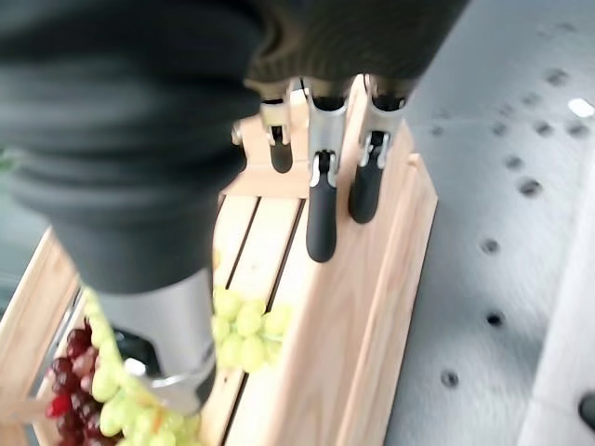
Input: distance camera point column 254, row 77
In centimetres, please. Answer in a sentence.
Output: Relative to the camera, point column 254, row 77 sits at a depth of 7.7 centimeters.
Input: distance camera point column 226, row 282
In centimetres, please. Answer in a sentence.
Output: Relative to the camera, point column 226, row 282 sits at a depth of 33.4 centimeters.
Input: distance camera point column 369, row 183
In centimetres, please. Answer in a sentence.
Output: Relative to the camera, point column 369, row 183 sits at a depth of 14.0 centimeters.
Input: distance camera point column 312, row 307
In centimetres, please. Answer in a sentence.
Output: Relative to the camera, point column 312, row 307 sits at a depth of 14.7 centimeters.
